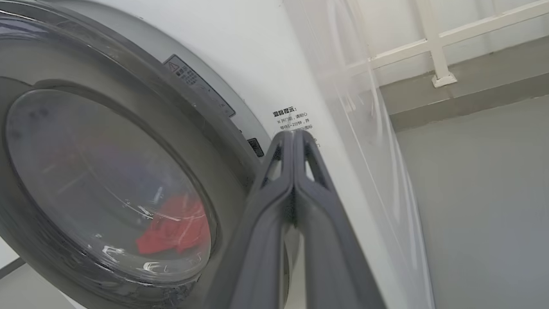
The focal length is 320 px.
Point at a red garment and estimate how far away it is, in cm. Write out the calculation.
Location: (179, 226)
Edge pixels: (163, 203), (178, 252)
Size in the image = sqrt((178 - 163)^2 + (252 - 203)^2) = 51 px
Physical size ≈ 8.3 cm
Distance from the camera = focal length * physical size / size in the image = 320 * 8.3 / 51 = 52.1 cm
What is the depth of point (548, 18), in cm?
105.3
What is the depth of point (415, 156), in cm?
96.1
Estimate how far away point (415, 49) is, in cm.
111.0
